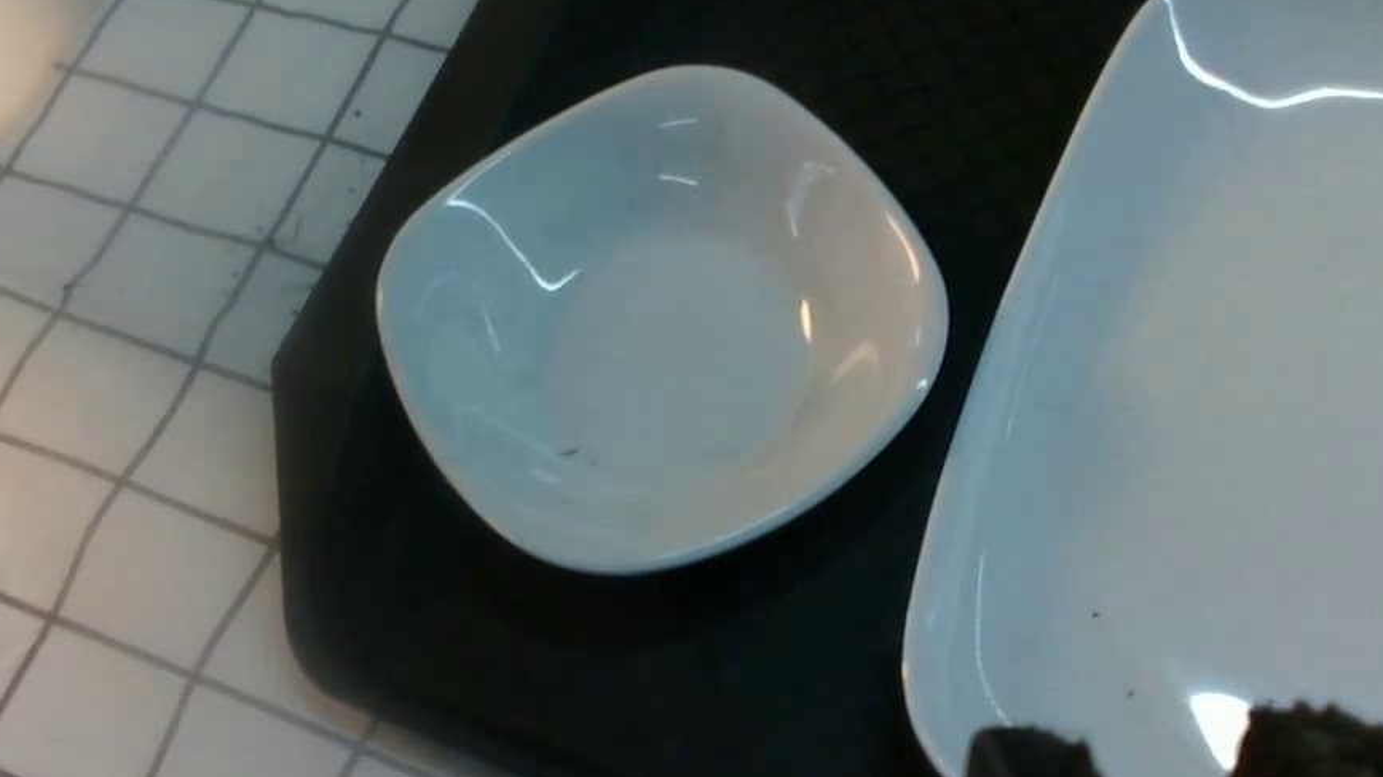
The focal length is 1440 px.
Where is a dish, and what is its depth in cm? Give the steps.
Location: (661, 305)
Endpoints: (442, 470), (876, 180)
Apparent size = √((876 − 442)² + (470 − 180)²) = 522 px
Physical size ≈ 13.0 cm
Distance = focal length × physical size / apparent size = 1440 × 13.0 / 522 = 35.9 cm
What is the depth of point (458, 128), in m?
0.385
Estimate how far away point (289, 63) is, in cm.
44.7
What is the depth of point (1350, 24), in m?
0.367
